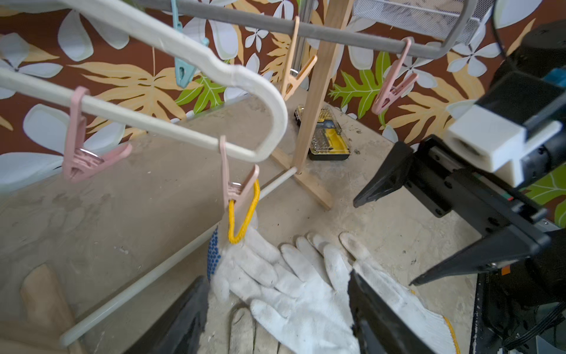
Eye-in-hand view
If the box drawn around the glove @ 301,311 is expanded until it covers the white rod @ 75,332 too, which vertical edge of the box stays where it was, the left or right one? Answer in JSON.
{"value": "right"}
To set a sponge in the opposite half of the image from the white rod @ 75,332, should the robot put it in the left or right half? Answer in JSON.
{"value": "right"}
